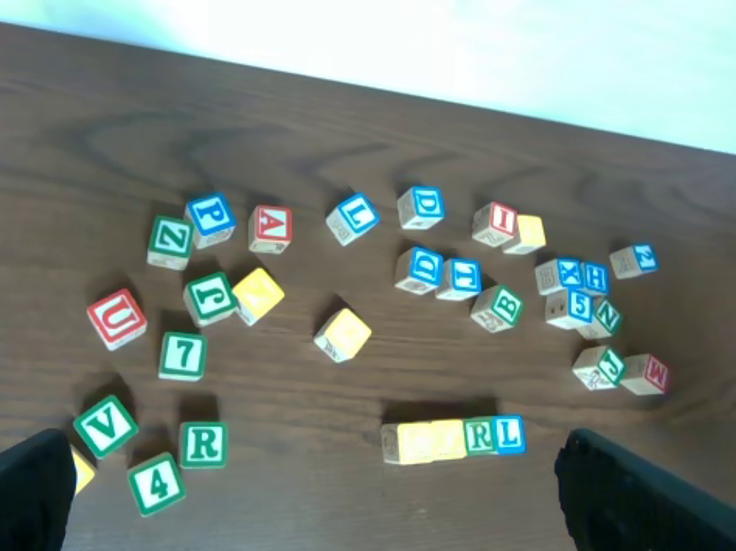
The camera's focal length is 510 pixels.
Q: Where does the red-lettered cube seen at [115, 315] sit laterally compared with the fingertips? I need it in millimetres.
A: That's 135 millimetres left.
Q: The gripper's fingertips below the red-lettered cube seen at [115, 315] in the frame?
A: Yes.
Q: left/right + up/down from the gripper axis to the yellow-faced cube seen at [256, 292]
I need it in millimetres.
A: Move 41 millimetres left and 107 millimetres down.
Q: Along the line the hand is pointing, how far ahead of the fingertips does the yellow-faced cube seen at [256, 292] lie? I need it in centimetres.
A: Around 27.3 centimetres to go.
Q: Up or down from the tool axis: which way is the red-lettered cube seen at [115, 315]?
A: Move down.
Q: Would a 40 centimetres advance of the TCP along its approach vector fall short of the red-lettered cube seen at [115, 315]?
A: No.
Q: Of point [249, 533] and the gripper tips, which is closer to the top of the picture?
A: The gripper tips are nearer the top of the picture than point [249, 533].
